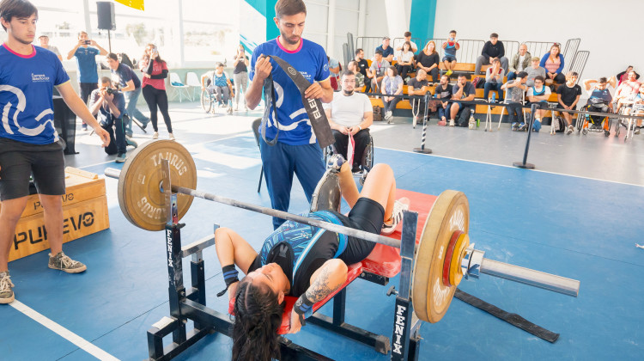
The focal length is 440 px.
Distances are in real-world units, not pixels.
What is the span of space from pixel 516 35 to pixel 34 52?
1495 cm

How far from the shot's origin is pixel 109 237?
334 cm

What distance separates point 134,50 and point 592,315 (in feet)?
39.3

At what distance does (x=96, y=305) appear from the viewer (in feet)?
8.02

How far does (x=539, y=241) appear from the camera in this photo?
3.45 meters

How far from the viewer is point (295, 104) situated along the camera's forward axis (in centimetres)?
240

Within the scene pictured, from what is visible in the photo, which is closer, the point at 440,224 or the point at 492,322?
the point at 440,224

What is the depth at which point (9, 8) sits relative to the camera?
2203mm

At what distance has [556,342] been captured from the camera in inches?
88.3

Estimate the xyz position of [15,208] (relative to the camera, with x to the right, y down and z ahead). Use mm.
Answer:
(-1716, 156, 2455)

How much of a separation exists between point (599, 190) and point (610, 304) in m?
2.74

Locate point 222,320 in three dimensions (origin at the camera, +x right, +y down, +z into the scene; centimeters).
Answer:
(-44, 62, 195)

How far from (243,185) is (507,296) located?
2882 millimetres

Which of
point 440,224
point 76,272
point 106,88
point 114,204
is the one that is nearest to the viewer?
point 440,224

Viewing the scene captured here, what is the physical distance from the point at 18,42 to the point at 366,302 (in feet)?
7.78

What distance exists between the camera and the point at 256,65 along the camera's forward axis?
7.04ft

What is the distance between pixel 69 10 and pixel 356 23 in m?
11.0

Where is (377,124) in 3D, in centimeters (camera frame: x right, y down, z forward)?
(120, -122, 948)

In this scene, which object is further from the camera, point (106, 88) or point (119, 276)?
point (106, 88)

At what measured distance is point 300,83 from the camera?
7.30 feet

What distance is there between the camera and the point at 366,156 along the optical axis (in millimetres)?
4785

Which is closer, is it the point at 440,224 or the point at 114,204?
the point at 440,224

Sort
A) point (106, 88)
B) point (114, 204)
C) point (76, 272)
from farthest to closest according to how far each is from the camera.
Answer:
point (106, 88), point (114, 204), point (76, 272)
